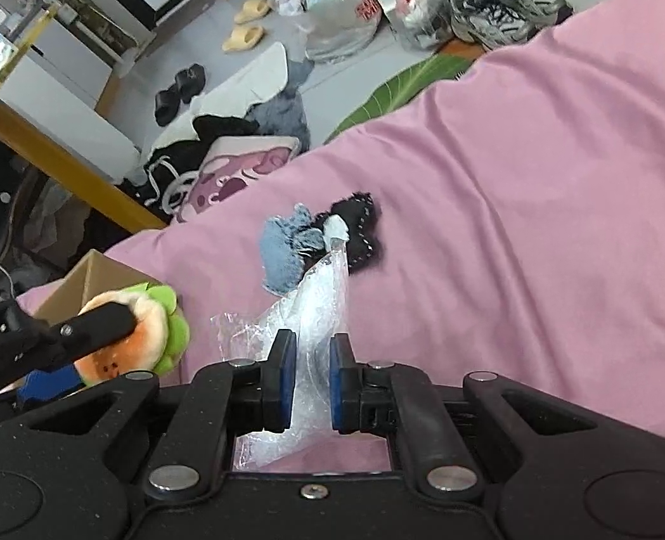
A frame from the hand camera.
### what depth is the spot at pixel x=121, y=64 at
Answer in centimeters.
256.6 cm

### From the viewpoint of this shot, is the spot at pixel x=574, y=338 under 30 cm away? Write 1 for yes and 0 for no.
1

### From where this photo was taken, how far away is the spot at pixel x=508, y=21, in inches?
34.1 in

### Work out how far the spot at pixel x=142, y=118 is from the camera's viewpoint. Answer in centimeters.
195.8 cm

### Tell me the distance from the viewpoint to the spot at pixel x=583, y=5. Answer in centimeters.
87.1 cm

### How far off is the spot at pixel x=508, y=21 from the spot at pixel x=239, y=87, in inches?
37.7 in

